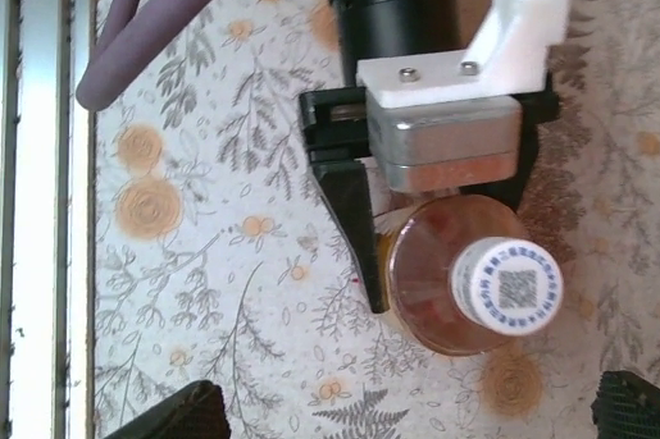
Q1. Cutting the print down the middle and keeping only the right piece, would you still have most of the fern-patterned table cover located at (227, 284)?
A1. No

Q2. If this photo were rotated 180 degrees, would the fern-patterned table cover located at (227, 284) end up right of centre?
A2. Yes

